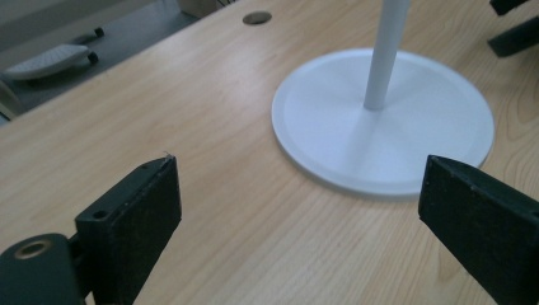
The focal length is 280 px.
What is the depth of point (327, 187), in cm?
23.0
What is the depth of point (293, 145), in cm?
25.4
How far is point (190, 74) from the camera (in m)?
0.37
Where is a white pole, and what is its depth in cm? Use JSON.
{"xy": [383, 55], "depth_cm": 23.5}
